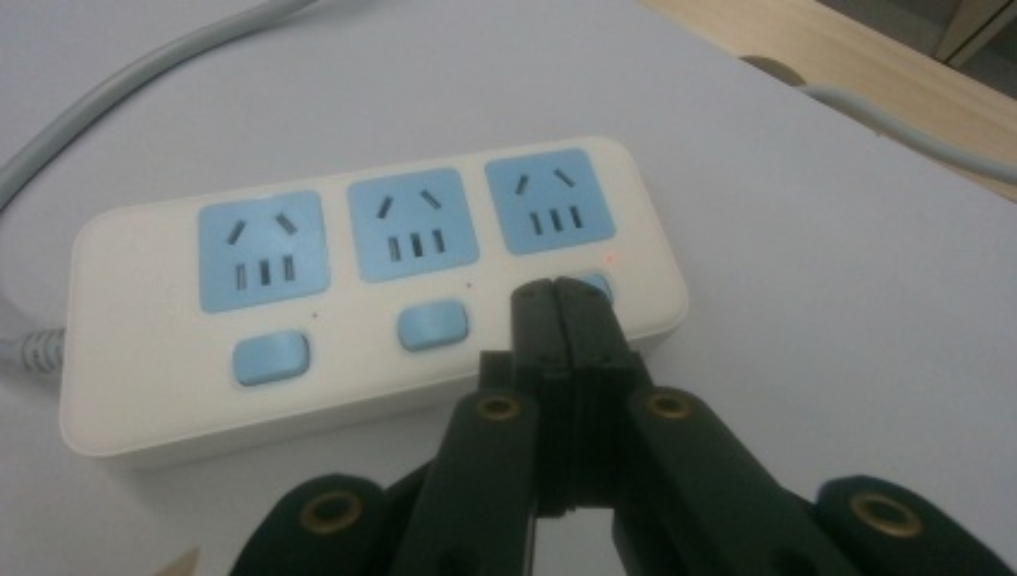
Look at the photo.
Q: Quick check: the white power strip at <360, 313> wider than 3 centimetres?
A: yep
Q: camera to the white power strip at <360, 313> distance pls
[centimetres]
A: approximately 14.1 centimetres
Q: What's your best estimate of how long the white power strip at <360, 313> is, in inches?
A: approximately 6.5 inches
